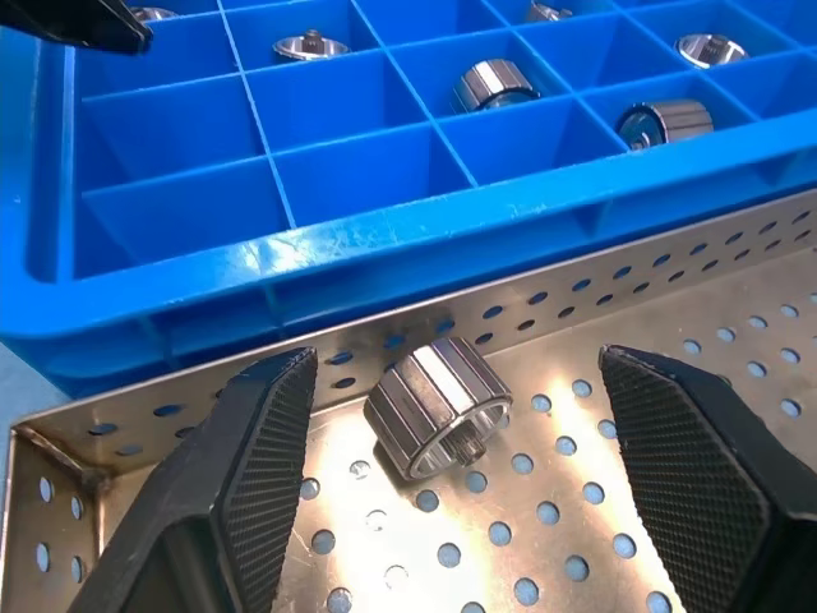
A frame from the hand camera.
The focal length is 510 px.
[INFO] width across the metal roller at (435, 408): 1.4 inches.
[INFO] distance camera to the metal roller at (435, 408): 5.1 inches.
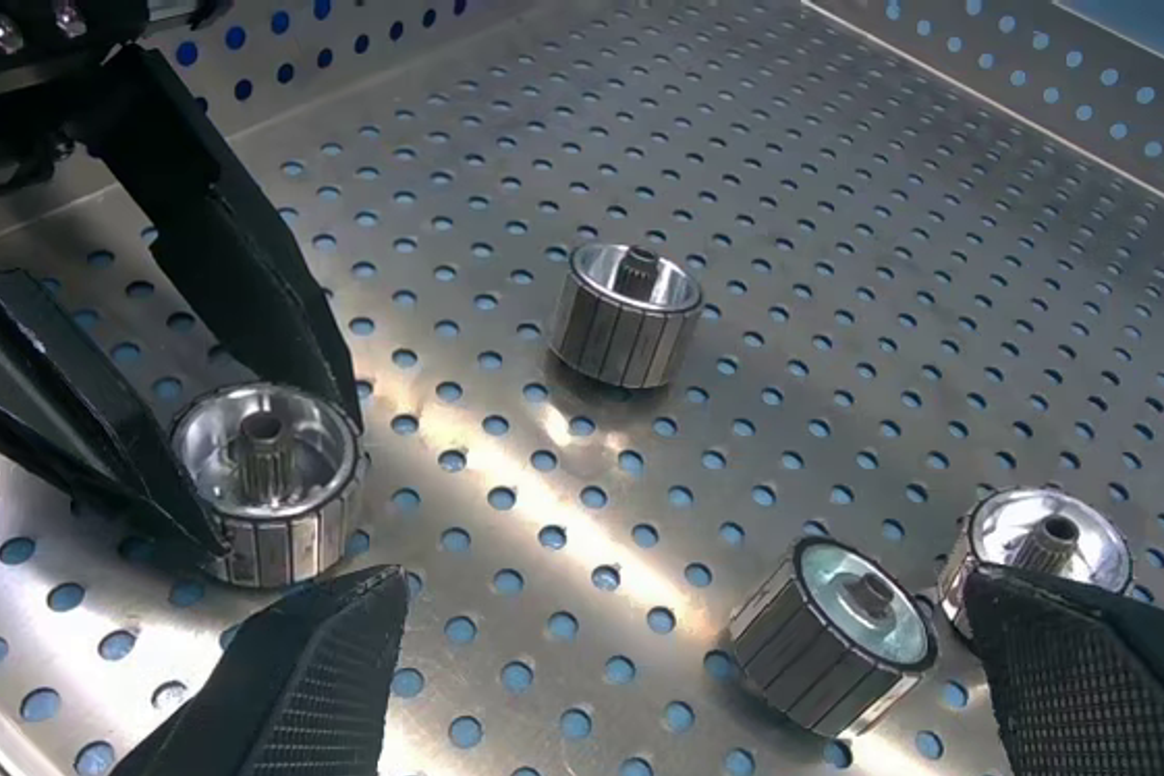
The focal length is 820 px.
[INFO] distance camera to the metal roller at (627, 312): 8.2 inches.
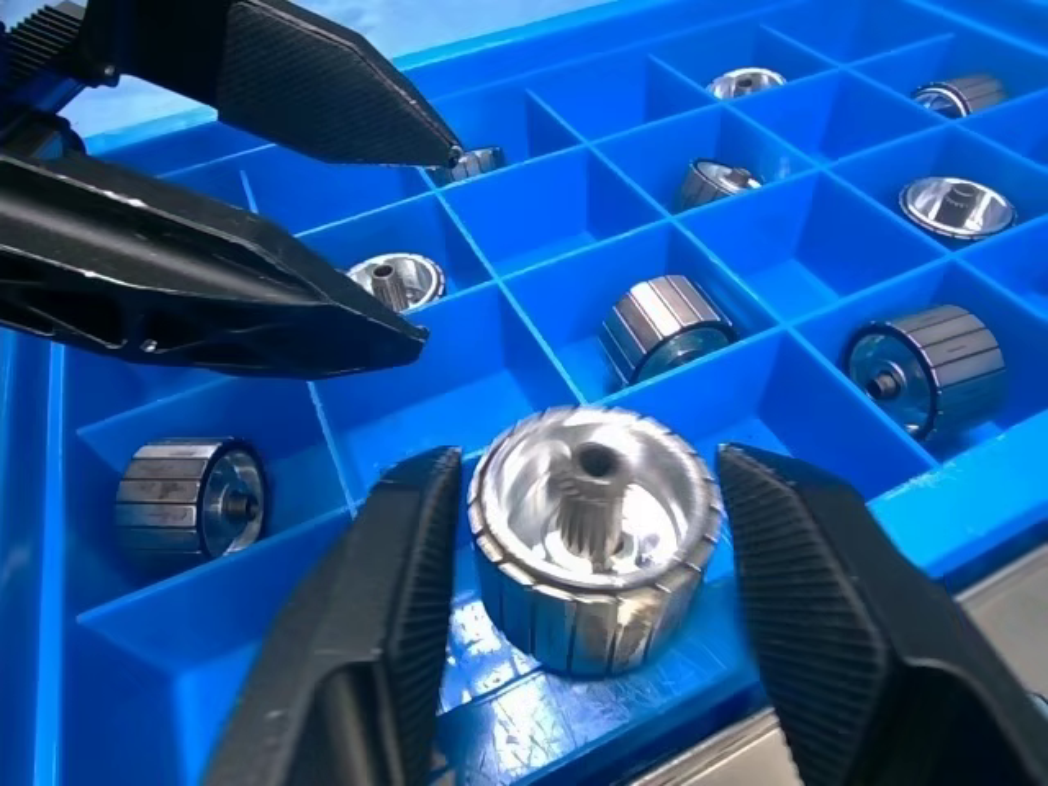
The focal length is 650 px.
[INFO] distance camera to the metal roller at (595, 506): 3.6 inches.
